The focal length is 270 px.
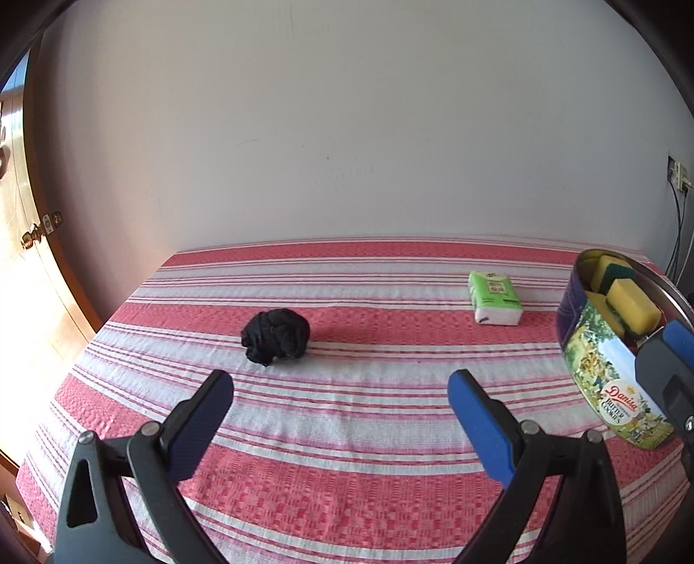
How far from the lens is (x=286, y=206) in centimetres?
42.2

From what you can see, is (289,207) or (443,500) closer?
(443,500)

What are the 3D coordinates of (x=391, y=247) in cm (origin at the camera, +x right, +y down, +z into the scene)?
(7.3, -7.2, 38.9)

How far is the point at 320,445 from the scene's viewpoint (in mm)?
163

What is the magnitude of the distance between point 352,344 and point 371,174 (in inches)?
10.62

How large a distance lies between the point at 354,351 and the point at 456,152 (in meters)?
0.33

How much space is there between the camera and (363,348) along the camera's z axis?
23.5cm

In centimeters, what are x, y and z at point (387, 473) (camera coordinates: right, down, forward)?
(2.9, 11.2, 14.1)

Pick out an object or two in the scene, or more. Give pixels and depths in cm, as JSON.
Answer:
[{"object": "tissue pack", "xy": [495, 297], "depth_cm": 23.0}, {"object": "striped bench", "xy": [347, 434], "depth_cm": 16.8}]

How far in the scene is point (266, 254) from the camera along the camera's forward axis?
41.6 centimetres

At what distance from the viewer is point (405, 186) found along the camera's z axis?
0.38 meters

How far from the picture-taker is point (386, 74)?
28.0cm

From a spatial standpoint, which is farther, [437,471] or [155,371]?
[155,371]

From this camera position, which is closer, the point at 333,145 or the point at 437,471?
the point at 437,471

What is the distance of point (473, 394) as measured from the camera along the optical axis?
0.08m

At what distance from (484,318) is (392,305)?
97mm

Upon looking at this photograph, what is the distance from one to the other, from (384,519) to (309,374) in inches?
5.17

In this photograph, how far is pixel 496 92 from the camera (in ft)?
0.86
